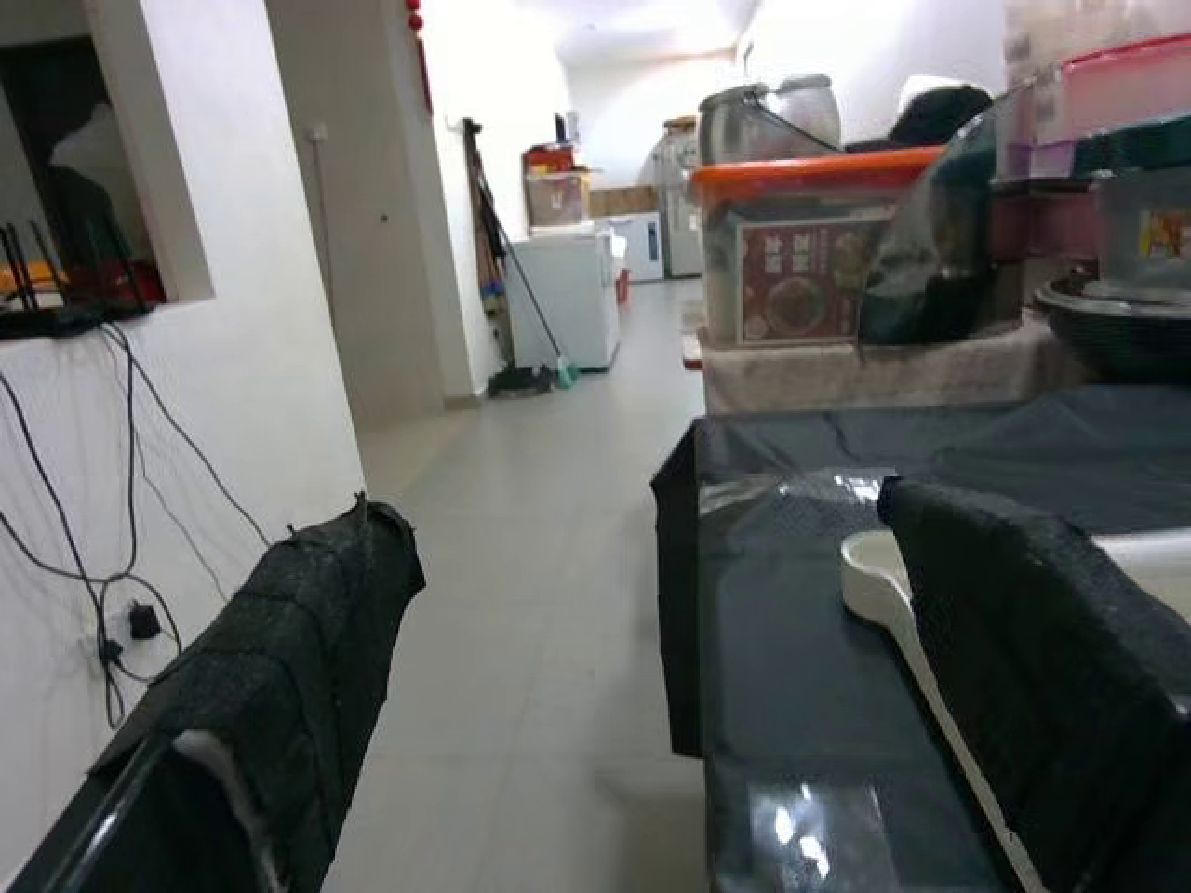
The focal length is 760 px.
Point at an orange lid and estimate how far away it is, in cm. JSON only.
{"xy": [896, 168], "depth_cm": 102.5}
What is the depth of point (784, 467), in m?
0.682
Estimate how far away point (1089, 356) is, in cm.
85.6
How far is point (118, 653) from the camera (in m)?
1.261
